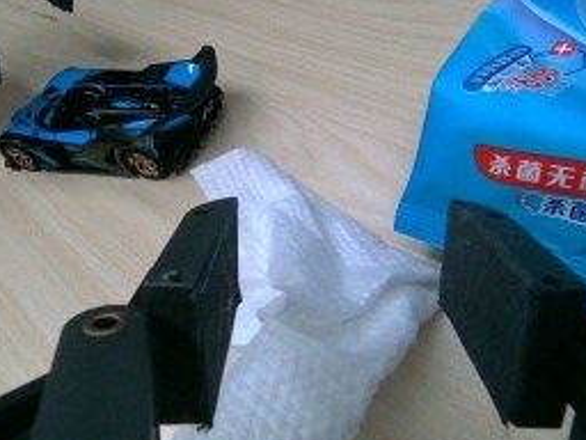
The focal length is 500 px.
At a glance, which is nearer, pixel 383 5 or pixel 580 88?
pixel 580 88

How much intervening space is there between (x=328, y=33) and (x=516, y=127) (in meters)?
0.188

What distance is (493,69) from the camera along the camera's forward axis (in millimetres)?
150

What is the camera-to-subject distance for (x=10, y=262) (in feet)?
0.798

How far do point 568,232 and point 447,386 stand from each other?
5.8 centimetres

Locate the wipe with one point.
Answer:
(323, 303)

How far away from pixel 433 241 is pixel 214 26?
0.246 m

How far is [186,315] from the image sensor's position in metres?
0.070

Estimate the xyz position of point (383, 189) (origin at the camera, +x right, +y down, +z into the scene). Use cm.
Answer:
(3.8, -1.3, 20.9)

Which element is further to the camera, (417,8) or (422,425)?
(417,8)

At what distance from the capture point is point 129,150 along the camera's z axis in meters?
0.238

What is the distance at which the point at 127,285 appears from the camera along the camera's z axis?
214mm

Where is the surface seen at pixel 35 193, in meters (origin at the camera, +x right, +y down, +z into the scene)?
(-0.142, -0.015, 0.273)

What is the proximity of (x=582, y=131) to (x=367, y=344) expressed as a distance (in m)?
0.079

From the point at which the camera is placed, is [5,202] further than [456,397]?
Yes

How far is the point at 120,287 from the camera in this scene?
0.214 m

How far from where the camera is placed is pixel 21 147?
27.1cm

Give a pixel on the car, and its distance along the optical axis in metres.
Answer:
[111,120], 0.250 metres

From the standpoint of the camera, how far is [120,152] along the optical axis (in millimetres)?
242
